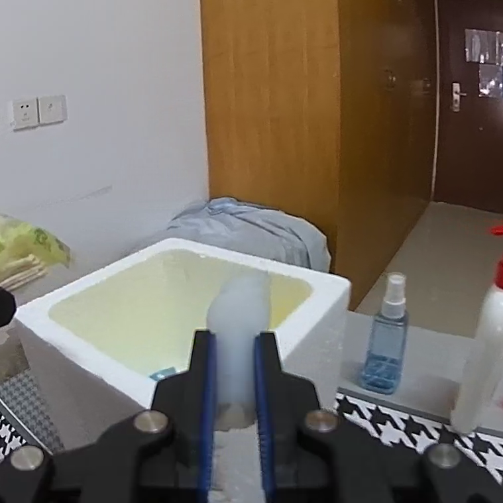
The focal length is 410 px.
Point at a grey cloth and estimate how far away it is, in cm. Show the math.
Position in the image: (224, 222)
Opposite edges: (171, 222), (326, 240)
Size in pixels = √((326 − 171)² + (240 − 222)²) = 156 px
True size ≈ 60.2 cm
Depth = focal length × true size ÷ size in pixels = 410 × 60.2 ÷ 156 = 158.2 cm
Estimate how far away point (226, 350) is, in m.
0.122
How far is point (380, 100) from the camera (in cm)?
169.3
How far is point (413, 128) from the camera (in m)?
2.420
